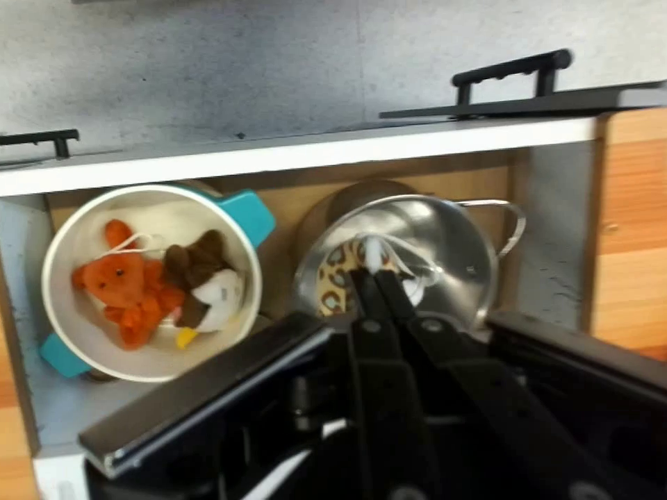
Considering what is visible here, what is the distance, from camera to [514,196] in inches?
14.70

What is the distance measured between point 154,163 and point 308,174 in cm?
11.8

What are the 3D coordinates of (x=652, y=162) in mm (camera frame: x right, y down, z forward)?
(170, -47, 288)

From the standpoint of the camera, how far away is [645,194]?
0.292 meters

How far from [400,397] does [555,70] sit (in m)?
0.410

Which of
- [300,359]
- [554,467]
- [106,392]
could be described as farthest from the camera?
[106,392]

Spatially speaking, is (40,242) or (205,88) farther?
(205,88)

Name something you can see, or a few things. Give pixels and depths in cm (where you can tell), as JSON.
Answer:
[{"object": "steel pot", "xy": [461, 239], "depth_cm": 32.6}, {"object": "leopard-spotted plush toy", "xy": [335, 280]}, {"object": "orange plush", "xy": [119, 280], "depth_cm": 31.5}, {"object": "brown-and-white plush", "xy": [219, 298], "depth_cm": 32.1}, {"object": "white bowl", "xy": [258, 285], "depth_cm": 30.8}]

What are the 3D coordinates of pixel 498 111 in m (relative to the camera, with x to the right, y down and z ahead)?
(0.124, -0.105, 0.398)

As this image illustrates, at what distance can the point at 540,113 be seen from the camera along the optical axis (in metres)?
0.346

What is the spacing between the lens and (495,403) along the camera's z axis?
3.64 inches

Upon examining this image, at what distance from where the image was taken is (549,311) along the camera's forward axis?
0.346 m

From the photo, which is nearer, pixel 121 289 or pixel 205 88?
pixel 121 289

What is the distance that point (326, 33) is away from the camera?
2.631 ft

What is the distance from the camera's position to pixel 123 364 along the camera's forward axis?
0.306 m

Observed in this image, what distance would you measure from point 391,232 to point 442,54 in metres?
0.607

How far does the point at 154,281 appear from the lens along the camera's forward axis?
325 mm

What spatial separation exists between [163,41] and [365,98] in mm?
326
